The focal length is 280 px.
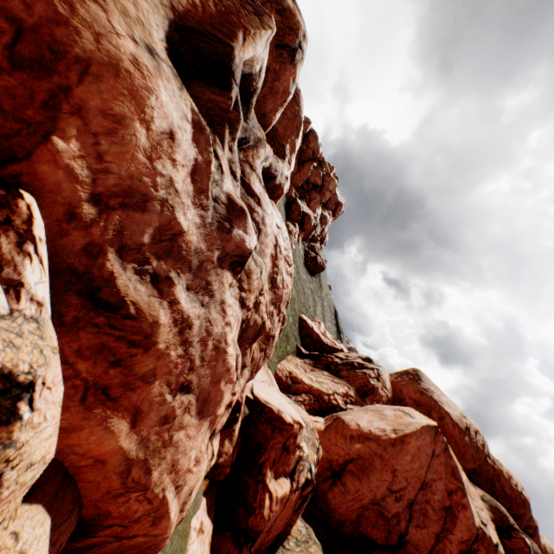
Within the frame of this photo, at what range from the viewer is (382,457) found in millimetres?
21297

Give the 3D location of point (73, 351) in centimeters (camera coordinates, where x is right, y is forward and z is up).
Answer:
(-209, 284, -77)

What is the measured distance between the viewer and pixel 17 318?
2.03 m

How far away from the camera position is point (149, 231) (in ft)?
9.93

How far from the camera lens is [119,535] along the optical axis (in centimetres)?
410

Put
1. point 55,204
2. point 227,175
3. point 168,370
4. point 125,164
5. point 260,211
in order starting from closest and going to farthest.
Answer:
point 55,204, point 125,164, point 168,370, point 227,175, point 260,211

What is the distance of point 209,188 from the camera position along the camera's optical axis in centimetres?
365

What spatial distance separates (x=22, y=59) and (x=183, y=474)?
212 inches

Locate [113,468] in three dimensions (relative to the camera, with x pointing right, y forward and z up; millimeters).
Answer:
(-2054, 3486, -2413)

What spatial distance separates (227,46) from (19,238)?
322 centimetres

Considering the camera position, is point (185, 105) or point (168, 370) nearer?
point (185, 105)

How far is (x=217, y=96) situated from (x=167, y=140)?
131 centimetres

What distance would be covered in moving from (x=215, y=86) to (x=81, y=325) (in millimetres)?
3241

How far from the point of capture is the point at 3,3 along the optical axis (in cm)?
177

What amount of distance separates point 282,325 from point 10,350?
6513mm

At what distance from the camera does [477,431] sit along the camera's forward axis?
35.1 m

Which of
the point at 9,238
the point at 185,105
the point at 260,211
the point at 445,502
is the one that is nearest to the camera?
the point at 9,238

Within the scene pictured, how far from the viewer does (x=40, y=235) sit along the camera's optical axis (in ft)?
7.04

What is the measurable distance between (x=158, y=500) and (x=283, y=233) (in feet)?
18.4

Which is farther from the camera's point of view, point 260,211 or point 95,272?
point 260,211

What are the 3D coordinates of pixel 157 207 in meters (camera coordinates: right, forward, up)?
(-1.29, 2.99, 0.75)

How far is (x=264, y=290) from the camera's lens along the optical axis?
232 inches

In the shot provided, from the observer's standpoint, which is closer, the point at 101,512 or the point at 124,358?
the point at 124,358
